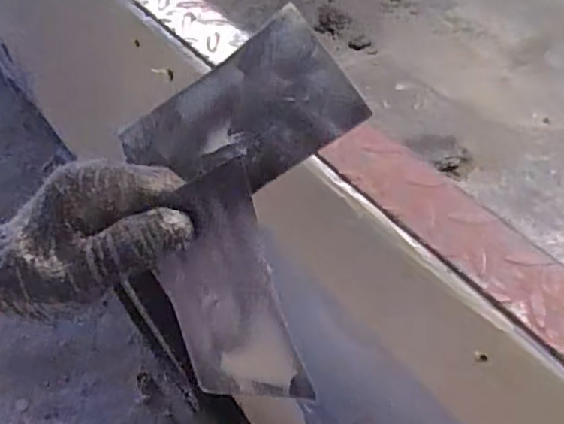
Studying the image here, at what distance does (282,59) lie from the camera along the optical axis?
0.29m

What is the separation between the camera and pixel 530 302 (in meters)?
0.32

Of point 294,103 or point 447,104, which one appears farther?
point 447,104

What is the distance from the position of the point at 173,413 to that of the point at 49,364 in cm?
31.0

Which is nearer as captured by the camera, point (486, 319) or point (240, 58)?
point (240, 58)

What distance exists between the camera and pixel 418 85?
109.1 cm

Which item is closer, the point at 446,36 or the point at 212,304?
the point at 212,304

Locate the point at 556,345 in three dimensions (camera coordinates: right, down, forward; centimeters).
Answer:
(14.4, 7.0, 30.6)

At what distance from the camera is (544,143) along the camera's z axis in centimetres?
101.1

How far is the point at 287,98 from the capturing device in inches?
11.59

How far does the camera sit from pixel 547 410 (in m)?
0.31

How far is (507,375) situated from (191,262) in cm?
18.3

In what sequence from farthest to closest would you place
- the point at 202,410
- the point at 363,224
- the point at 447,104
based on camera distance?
the point at 202,410 > the point at 447,104 > the point at 363,224

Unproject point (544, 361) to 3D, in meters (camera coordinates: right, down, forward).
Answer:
(0.137, 0.078, 0.305)

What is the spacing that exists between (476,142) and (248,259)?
0.83m

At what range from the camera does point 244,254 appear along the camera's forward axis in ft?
0.92

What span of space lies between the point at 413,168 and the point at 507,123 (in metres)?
0.73

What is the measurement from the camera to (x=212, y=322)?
12.01 inches

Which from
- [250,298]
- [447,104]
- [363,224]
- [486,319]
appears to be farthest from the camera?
[447,104]

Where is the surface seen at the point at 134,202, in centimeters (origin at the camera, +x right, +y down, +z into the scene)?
(-7.1, -0.4, 27.9)

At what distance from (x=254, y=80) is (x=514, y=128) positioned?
85.3cm

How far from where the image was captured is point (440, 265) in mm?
344

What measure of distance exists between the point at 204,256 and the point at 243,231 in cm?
2.7
